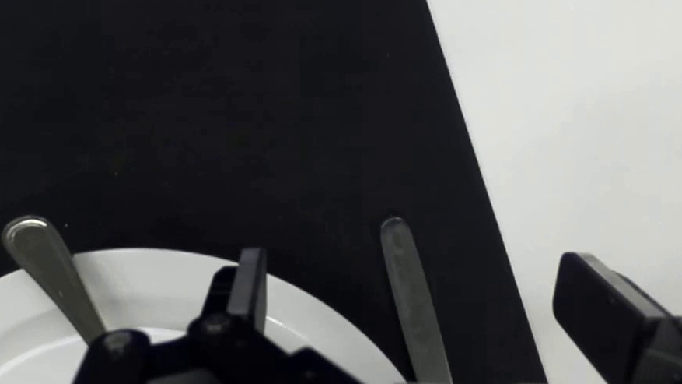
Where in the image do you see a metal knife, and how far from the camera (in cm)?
(413, 297), 23.5 cm

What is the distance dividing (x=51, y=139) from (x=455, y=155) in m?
0.16

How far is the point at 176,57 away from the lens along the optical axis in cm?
21.2

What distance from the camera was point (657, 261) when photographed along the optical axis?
0.793 feet

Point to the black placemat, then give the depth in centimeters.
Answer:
(250, 117), 21.8 centimeters

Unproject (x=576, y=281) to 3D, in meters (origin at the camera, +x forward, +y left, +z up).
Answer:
(0.157, -0.064, -0.024)

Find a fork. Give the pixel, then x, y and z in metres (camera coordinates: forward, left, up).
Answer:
(51, 273), at (0.192, 0.100, -0.028)

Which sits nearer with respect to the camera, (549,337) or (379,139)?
(379,139)

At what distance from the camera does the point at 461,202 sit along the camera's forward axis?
231mm

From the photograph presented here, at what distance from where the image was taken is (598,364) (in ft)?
0.48

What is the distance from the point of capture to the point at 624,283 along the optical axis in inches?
5.74

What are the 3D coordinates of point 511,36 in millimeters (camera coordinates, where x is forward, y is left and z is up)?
(220, -64, 58)

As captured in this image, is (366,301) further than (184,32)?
Yes

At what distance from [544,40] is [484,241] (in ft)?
0.26

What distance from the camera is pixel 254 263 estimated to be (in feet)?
0.46

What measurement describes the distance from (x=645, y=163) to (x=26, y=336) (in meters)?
0.25

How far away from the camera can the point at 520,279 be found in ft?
0.79

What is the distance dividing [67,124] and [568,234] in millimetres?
204

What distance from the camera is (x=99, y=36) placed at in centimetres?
20.9

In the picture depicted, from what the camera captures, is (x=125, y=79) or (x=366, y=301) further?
(x=366, y=301)
